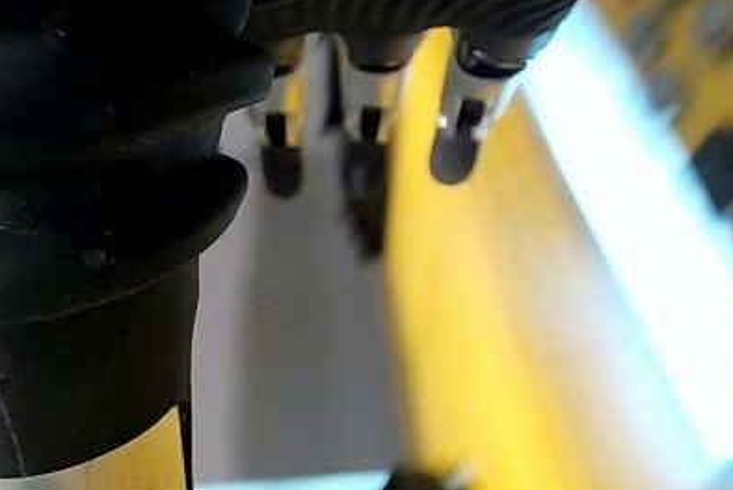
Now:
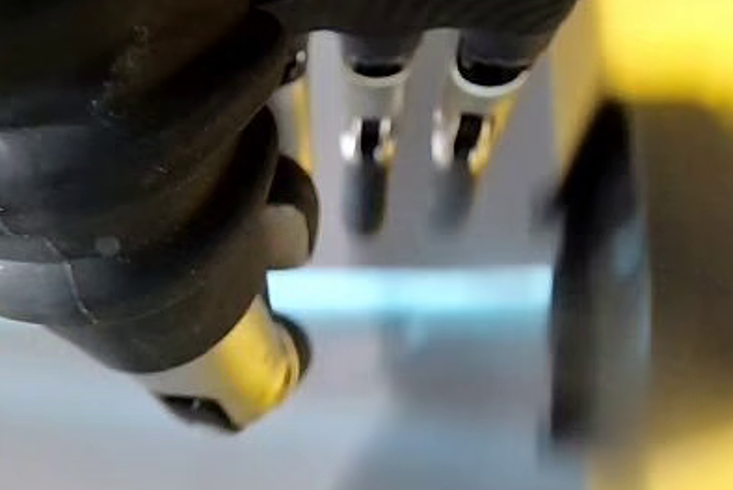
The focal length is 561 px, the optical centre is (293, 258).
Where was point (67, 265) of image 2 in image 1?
on the gripper
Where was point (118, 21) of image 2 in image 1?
on the gripper
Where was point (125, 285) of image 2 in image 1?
on the gripper
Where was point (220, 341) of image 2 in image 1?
on the gripper
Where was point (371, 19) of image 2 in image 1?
on the gripper
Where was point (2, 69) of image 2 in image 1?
on the gripper
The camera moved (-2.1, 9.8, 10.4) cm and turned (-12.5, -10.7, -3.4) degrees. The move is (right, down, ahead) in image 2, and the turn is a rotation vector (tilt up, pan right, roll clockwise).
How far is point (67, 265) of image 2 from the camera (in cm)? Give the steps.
Match in image 1: it moves with the camera, so can't triangulate
Estimated depth ≈ 7.7 cm
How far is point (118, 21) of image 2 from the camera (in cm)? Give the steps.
Match in image 1: it moves with the camera, so can't triangulate
Estimated depth ≈ 4.8 cm
